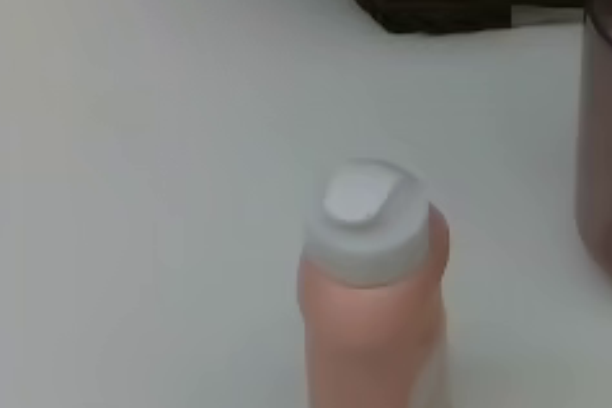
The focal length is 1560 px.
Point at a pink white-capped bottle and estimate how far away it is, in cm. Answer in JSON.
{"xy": [373, 357], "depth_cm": 35.2}
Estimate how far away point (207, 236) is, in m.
0.478
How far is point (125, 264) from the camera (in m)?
0.470
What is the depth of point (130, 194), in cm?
48.6
